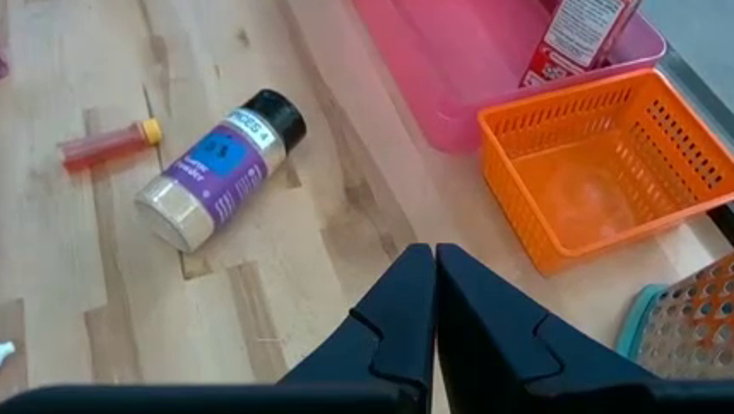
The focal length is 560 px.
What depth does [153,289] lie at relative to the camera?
13.34 inches

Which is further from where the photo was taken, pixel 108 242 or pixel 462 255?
pixel 108 242

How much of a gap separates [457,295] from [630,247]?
340 millimetres

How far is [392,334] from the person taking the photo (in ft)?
0.23

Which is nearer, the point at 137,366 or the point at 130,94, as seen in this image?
the point at 137,366

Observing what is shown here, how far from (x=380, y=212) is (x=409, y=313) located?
0.997ft

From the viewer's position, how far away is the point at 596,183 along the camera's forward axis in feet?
1.32

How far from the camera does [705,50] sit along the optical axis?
182.4cm

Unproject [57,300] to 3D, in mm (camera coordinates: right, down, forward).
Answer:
(-180, 54, 332)

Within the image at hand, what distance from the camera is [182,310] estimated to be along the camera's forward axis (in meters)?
0.33

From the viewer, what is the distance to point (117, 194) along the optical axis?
14.61 inches

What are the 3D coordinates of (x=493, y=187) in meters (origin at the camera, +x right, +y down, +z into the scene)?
(0.088, -0.014, 0.380)

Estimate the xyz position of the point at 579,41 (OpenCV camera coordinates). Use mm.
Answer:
(145, -113, 368)

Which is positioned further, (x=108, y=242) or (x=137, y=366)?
(x=108, y=242)

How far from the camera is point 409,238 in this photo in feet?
1.21

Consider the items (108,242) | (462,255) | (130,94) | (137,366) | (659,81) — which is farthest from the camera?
(130,94)

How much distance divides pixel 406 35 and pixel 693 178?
0.733 feet

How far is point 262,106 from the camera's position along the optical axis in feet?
1.19

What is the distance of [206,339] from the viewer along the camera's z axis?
32.6cm

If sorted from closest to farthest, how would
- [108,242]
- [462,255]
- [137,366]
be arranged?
[462,255]
[137,366]
[108,242]

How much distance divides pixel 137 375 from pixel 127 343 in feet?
0.07

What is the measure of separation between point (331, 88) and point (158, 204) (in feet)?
0.57

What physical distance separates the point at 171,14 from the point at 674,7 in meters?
2.04
